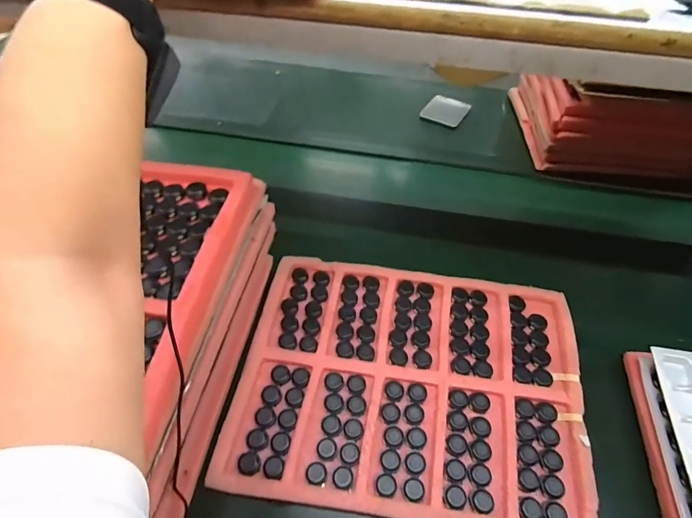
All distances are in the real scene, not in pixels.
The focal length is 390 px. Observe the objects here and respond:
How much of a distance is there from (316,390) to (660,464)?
47.5 cm

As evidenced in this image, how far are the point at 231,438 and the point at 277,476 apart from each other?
0.276 feet

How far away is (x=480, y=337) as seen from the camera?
611 millimetres

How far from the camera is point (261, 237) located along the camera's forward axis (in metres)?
0.616

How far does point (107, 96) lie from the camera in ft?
0.756

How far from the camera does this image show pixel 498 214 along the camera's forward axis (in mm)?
970

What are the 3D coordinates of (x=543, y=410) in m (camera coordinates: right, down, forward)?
(0.285, 0.220, 0.540)

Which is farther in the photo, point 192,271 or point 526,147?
point 526,147

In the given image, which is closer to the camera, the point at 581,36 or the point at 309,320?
the point at 581,36

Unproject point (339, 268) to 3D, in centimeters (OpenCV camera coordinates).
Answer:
(-1.2, 1.8, 69.0)

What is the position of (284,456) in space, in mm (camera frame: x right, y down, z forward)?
(-83, 269, 515)

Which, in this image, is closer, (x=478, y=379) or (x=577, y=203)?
(x=478, y=379)

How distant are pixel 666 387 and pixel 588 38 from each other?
1.523 ft

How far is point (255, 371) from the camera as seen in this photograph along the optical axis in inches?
23.05

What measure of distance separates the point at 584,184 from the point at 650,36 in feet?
2.159

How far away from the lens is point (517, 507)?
46.8cm

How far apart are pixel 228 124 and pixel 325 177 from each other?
277 millimetres

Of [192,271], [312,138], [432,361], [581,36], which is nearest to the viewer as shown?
[581,36]

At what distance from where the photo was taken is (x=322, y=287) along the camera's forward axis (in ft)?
2.211

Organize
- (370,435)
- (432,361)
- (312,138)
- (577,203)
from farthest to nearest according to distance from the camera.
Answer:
(312,138) → (577,203) → (432,361) → (370,435)

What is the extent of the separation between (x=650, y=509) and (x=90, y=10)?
0.767 metres

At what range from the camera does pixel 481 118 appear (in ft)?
3.558

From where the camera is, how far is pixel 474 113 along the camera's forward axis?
1113mm
